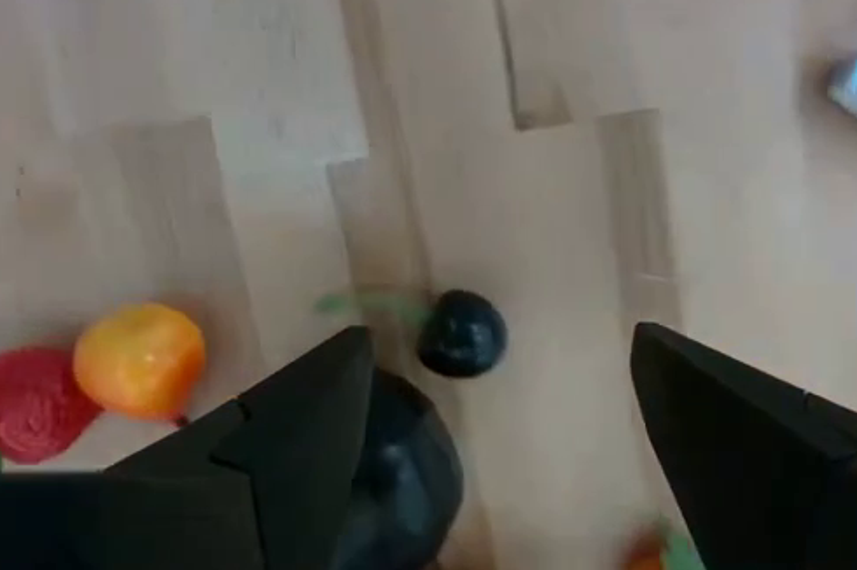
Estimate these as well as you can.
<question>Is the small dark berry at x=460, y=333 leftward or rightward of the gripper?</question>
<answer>Left.</answer>
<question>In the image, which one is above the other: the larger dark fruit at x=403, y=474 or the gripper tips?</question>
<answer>The gripper tips.</answer>
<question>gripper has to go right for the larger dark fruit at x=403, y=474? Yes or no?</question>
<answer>No.</answer>
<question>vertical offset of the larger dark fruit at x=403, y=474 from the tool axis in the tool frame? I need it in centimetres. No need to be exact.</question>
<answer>Down by 5 centimetres.</answer>
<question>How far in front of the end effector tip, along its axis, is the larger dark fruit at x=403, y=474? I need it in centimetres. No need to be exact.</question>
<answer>2 centimetres.</answer>
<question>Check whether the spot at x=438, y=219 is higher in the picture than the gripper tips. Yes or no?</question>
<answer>Yes.</answer>
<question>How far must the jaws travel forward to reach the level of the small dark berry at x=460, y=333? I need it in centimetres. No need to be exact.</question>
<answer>4 centimetres.</answer>
